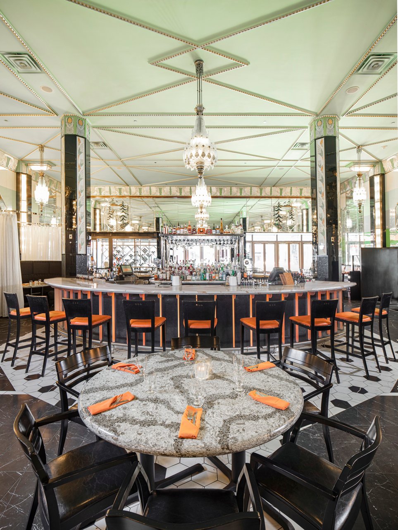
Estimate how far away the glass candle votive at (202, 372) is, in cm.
182.4
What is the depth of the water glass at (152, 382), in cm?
170.5
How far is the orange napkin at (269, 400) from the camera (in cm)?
153.5
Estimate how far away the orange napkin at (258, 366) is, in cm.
206.8
